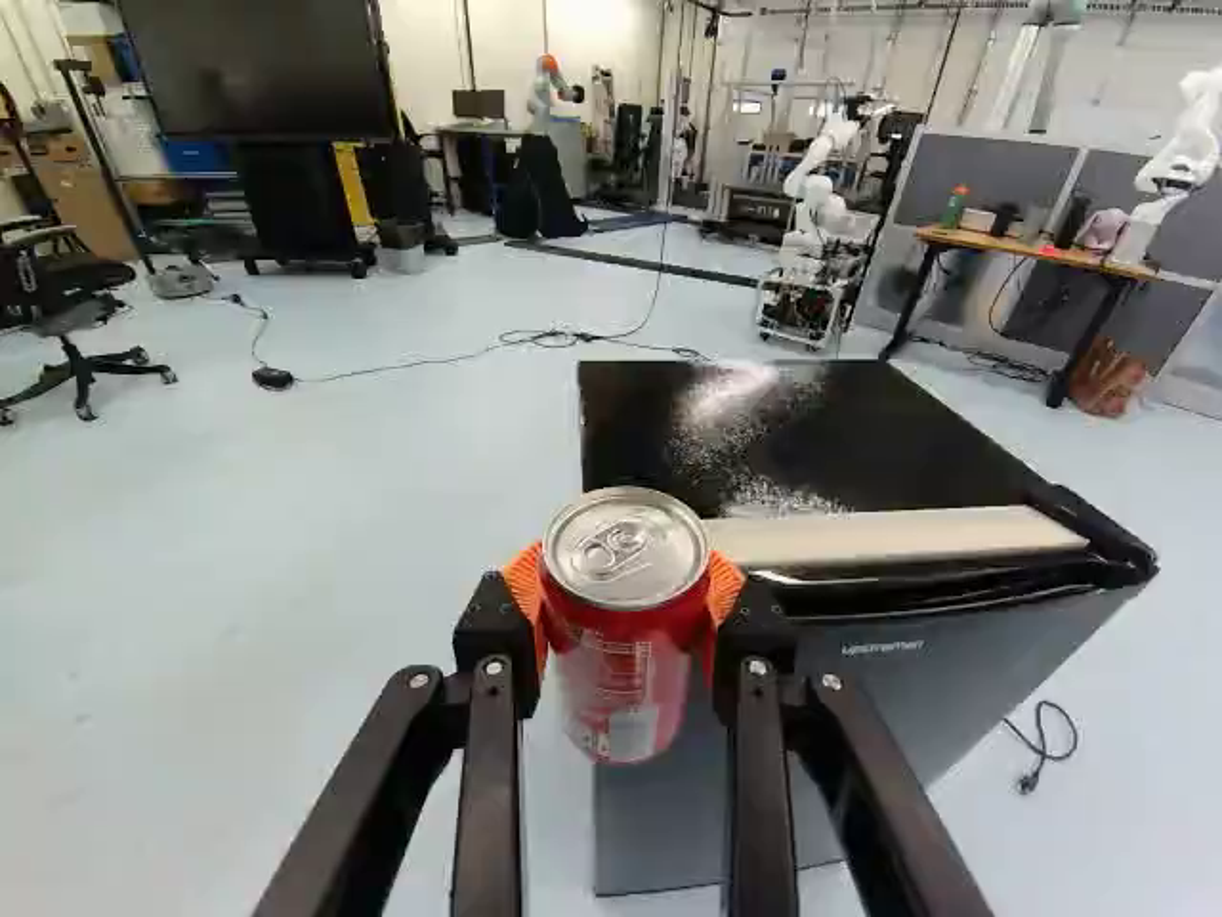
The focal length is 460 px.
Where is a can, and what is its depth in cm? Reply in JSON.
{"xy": [625, 549], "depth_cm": 15.6}
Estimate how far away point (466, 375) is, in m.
2.338
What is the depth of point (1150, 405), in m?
2.575
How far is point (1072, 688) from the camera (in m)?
1.151
